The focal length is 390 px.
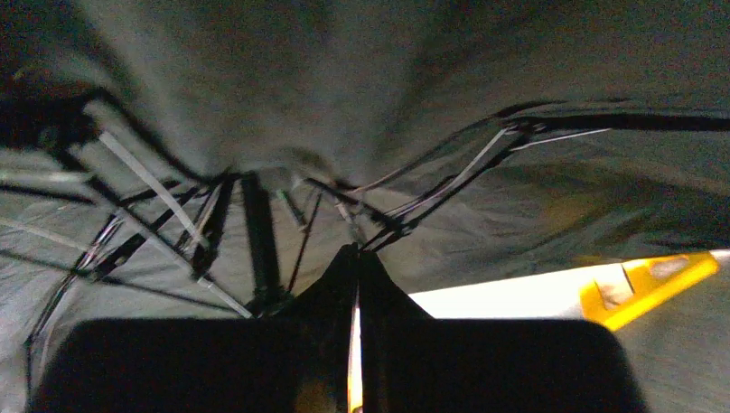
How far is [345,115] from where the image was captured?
0.146 metres

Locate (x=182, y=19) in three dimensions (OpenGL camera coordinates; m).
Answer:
(-0.053, 0.054, -0.113)

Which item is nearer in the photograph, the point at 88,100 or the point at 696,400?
the point at 88,100

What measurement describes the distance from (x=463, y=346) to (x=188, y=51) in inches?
4.85

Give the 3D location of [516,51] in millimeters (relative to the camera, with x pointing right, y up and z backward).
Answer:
(50, 51, -128)

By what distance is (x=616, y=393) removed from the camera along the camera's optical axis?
0.031m

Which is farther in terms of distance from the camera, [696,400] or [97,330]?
[696,400]

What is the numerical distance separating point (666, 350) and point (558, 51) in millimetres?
341

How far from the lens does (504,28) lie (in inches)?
4.73

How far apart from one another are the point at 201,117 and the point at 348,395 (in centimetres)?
11.1

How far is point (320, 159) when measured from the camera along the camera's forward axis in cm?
16.8

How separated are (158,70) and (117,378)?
0.120 meters

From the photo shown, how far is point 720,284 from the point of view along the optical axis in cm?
34.3

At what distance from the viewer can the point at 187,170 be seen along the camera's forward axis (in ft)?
0.537

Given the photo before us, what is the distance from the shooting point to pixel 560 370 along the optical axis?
3.2 centimetres

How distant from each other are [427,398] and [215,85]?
0.128m

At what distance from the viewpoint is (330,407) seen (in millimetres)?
61

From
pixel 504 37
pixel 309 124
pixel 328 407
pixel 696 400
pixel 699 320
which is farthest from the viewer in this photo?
pixel 699 320

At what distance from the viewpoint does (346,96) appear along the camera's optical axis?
0.138 metres

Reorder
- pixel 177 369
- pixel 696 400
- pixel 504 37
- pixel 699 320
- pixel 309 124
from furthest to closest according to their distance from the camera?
1. pixel 699 320
2. pixel 696 400
3. pixel 309 124
4. pixel 504 37
5. pixel 177 369

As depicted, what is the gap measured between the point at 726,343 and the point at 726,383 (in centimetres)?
3.4

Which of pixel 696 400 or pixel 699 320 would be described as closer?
pixel 696 400

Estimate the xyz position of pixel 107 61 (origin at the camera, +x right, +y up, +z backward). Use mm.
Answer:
(-82, 46, -125)
